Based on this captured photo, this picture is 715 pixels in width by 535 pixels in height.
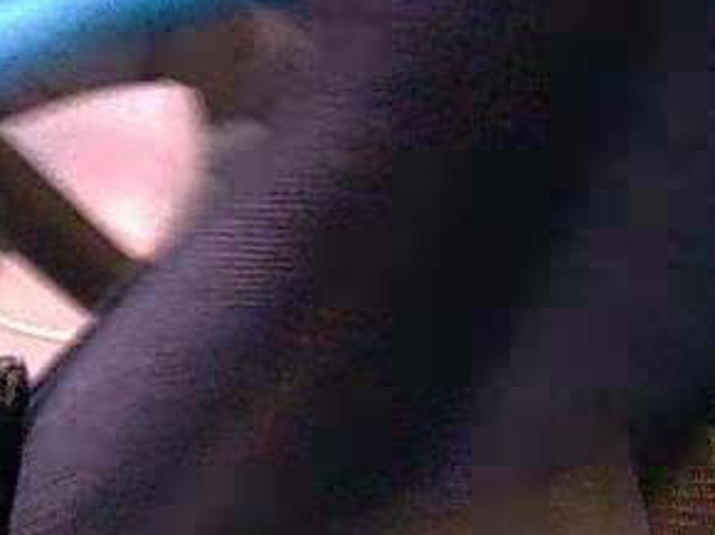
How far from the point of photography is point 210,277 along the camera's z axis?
0.08 metres

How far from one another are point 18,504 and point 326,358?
0.03 meters

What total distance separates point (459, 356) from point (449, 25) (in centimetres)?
3.0

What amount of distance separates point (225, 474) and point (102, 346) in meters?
0.01

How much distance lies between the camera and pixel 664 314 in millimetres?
87

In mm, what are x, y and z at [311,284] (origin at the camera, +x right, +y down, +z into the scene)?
(-4, 1, 75)

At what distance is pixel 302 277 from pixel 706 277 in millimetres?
33

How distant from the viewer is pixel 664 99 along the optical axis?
0.252ft

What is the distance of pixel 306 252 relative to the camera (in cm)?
7.3

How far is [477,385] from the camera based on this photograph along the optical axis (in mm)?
90

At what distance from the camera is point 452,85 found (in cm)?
7.0

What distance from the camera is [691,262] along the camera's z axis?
0.08m

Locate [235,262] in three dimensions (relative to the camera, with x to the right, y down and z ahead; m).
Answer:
(-0.009, 0.000, 0.075)

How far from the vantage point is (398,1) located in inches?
2.67

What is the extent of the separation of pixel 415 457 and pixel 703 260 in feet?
0.10

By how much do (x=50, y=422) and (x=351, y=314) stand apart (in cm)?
3.0

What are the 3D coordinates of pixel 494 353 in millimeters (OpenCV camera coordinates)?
(11, 7, 88)

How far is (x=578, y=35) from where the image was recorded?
7.1 cm
